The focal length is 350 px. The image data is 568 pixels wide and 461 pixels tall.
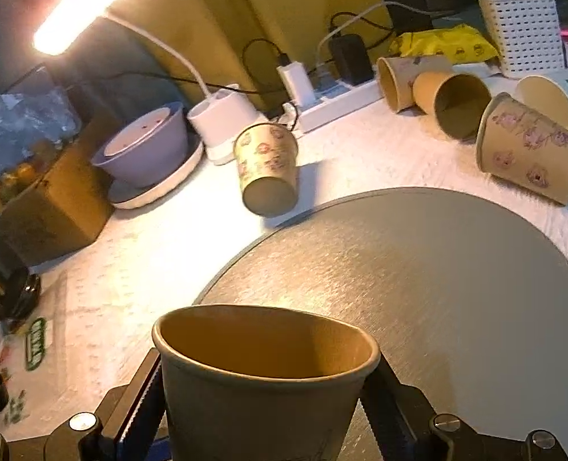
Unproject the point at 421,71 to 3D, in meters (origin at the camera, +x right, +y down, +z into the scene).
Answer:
(0.159, -0.187, 0.357)

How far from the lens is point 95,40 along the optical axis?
45.0cm

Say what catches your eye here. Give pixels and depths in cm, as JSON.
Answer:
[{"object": "brown paper cup", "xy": [263, 435], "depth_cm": 7.5}, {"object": "grey round mat", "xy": [468, 286], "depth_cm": 20.7}]

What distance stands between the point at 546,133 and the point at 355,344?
0.22 metres

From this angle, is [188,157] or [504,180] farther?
[188,157]

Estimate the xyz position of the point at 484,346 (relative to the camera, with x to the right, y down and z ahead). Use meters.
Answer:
(0.119, 0.065, 0.174)

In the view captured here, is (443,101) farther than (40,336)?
No

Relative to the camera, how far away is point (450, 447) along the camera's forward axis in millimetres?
62

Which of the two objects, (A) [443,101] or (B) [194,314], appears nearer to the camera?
(B) [194,314]

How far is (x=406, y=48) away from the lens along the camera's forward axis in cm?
41.4

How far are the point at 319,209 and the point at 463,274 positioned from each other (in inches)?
6.03

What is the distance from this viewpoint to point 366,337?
0.358 feet

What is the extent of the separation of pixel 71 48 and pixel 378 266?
1.988 feet

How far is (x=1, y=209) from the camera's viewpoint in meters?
0.42

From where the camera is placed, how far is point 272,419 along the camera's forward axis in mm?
74

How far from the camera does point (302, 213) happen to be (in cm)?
33.7

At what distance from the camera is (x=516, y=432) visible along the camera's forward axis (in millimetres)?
130

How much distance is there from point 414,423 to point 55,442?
87 millimetres
